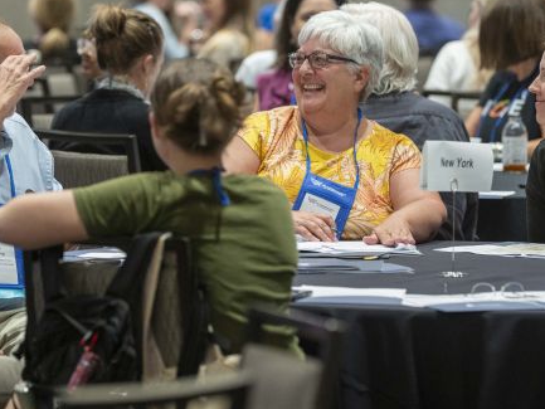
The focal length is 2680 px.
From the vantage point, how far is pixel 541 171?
22.8 feet

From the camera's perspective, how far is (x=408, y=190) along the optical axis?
709cm

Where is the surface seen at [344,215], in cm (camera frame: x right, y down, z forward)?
(19, 3, 705)

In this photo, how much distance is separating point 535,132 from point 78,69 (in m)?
5.44

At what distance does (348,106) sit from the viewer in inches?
285

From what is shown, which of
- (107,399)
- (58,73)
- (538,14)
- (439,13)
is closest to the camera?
(107,399)

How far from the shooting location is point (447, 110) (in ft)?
27.9

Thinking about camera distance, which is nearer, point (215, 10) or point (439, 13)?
point (215, 10)

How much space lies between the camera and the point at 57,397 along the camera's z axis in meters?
4.84

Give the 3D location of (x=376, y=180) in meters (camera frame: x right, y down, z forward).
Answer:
(0.28, -0.06, 7.14)

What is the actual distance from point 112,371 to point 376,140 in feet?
8.41

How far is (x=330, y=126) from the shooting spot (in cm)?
725

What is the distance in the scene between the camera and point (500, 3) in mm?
10930

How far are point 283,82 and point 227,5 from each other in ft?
18.8

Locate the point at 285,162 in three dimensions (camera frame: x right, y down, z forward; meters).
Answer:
(0.03, -0.11, 7.23)

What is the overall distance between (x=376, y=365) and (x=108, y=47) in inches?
145

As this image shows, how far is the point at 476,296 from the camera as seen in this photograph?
5584mm

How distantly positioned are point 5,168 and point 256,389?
3050 millimetres

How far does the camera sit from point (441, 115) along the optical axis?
27.6 feet

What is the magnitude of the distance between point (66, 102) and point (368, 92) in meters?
4.01

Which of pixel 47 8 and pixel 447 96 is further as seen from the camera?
pixel 47 8

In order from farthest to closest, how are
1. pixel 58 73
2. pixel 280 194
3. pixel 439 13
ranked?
pixel 439 13, pixel 58 73, pixel 280 194

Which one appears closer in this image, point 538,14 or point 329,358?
point 329,358
